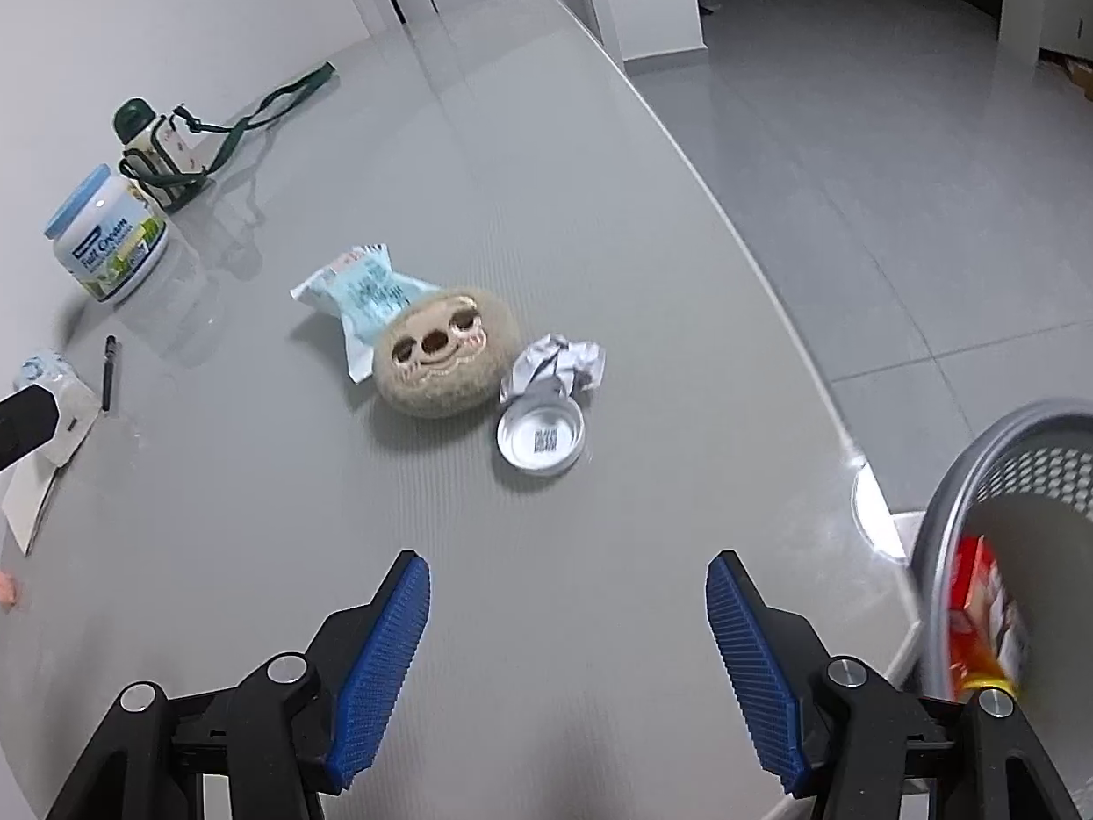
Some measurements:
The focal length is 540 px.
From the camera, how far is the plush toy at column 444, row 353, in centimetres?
24.4 centimetres
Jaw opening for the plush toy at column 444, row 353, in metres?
0.073 metres
